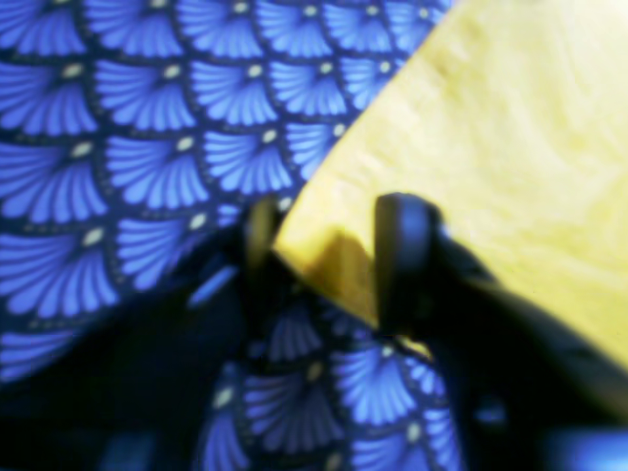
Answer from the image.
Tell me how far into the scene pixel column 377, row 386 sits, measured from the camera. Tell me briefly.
Roughly 105 mm.
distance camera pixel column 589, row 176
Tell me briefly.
Somewhere near 147 mm.
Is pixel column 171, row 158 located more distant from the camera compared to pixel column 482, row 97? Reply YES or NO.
NO
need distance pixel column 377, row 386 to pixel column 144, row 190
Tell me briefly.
About 89 mm.
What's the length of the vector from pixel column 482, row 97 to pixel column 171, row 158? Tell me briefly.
The distance is about 123 mm.
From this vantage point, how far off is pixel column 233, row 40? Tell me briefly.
Looks like 120 mm.
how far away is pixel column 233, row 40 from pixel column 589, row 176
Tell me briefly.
I get 152 mm.
